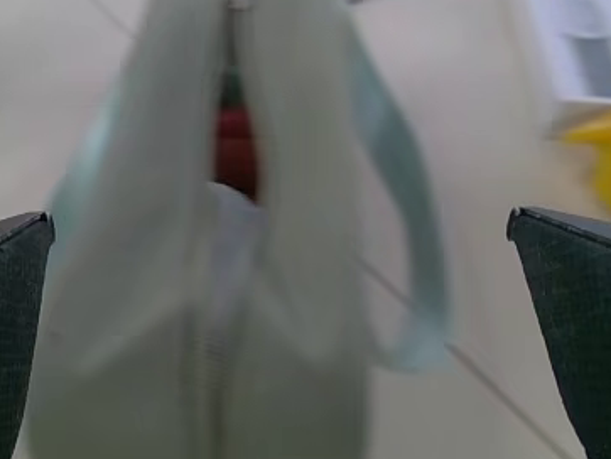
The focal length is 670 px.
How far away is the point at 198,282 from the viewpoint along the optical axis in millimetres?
178

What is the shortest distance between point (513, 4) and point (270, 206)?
41.0 cm

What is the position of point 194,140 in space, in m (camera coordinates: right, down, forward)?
(-0.036, -0.029, 0.212)

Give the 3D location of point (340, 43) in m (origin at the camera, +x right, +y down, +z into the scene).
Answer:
(0.013, -0.069, 0.248)

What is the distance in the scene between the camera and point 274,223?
0.20 meters

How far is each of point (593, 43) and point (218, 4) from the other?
0.31 metres

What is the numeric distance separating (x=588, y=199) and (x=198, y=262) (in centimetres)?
30.5

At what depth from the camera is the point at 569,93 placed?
43.2 cm

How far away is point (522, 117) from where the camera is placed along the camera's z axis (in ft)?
1.52

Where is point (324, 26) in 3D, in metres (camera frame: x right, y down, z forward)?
(0.007, -0.077, 0.252)

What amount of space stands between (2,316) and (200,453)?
0.11m

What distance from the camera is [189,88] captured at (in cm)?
22.7

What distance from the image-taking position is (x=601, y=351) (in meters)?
0.09

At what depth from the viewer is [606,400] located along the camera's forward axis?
8.4cm

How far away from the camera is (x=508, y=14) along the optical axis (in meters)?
0.54

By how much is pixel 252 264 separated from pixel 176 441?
0.05 metres

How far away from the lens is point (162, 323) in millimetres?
169

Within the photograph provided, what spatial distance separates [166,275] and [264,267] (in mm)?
28
